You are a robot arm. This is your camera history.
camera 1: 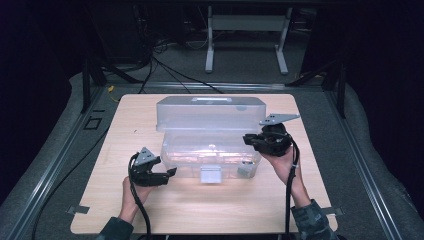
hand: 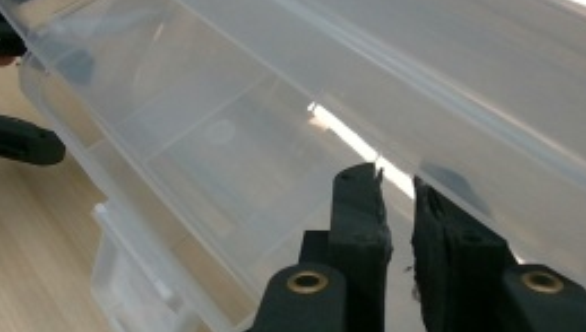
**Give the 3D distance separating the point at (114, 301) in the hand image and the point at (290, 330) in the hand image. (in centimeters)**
20.3

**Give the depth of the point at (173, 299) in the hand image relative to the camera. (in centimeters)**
19.1

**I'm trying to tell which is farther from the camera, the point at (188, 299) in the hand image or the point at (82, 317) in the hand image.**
point at (82, 317) in the hand image

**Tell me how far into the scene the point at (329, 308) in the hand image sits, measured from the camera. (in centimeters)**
7.0

